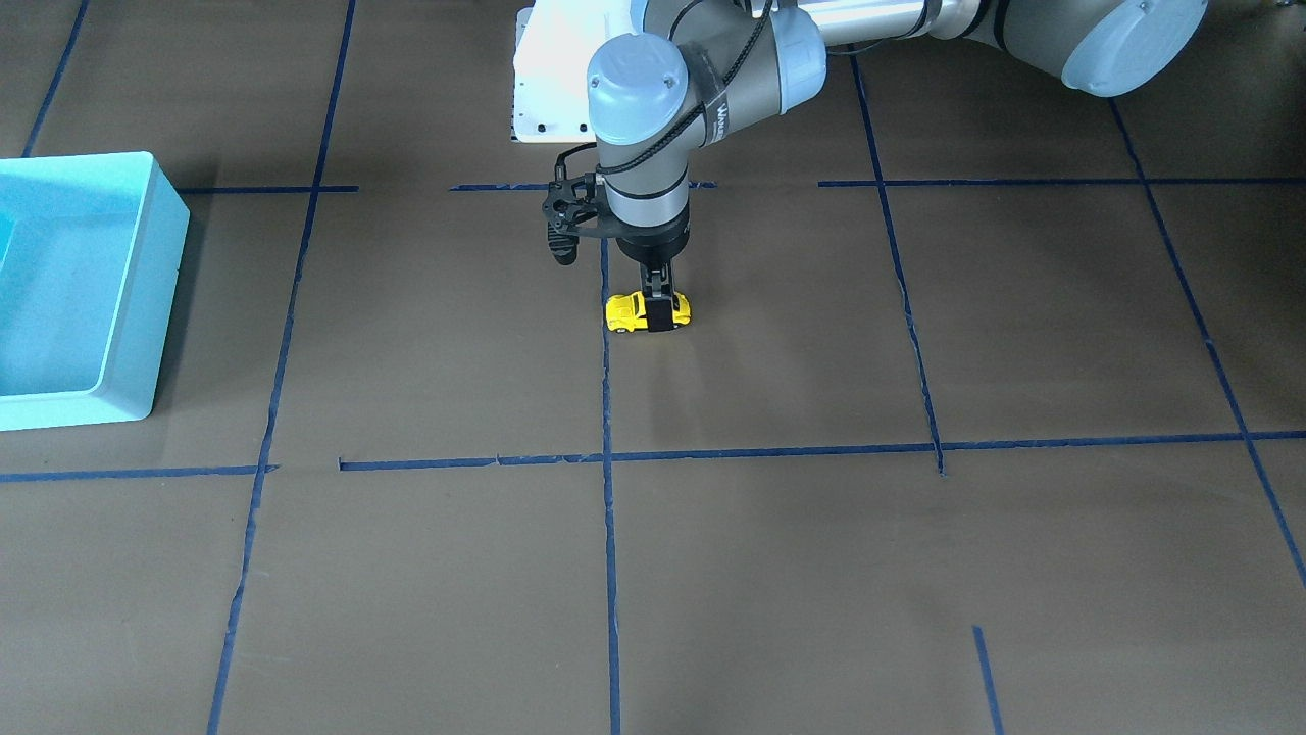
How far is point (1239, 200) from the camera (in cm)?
103.7
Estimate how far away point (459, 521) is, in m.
0.795
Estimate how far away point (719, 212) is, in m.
0.983
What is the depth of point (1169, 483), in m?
0.850
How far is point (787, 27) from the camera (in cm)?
55.0
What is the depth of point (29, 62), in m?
1.032
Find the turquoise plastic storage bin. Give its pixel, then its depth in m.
(92, 245), 0.918 m
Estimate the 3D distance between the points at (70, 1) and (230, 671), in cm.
105.5
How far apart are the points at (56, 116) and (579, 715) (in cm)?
109.2
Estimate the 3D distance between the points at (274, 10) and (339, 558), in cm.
88.1
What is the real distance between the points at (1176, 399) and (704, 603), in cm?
66.0
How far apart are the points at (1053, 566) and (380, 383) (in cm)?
82.1
